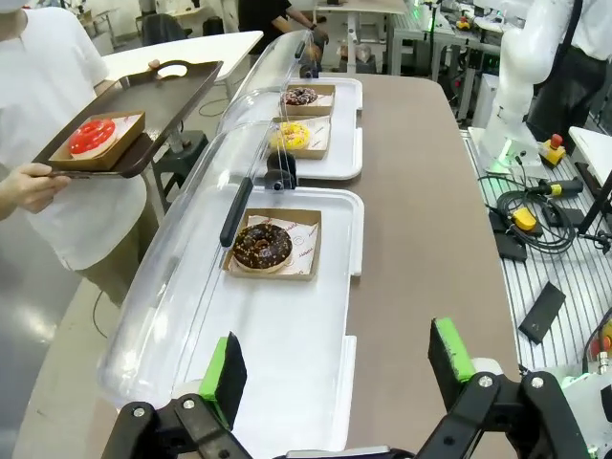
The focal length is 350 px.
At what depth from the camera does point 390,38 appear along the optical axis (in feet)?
7.12

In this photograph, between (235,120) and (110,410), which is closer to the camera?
(110,410)

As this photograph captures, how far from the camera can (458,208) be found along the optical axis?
61.6 cm

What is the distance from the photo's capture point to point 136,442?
0.247 feet

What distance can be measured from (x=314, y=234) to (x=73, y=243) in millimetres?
587

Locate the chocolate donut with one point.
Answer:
(263, 246)

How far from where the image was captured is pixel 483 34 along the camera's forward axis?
1.88 meters

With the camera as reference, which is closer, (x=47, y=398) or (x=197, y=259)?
(x=197, y=259)

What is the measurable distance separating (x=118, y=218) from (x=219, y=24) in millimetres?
3558

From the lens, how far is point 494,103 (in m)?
0.84

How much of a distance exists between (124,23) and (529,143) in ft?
19.15

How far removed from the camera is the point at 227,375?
0.12 meters

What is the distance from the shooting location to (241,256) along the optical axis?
52.5 cm

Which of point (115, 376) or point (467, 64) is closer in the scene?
point (115, 376)

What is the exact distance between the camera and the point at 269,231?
557 millimetres

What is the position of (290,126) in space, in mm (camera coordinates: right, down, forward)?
(-32, -243, 761)

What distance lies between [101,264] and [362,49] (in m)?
2.21

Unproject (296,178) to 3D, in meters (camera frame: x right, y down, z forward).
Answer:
(-0.014, -0.105, 0.651)
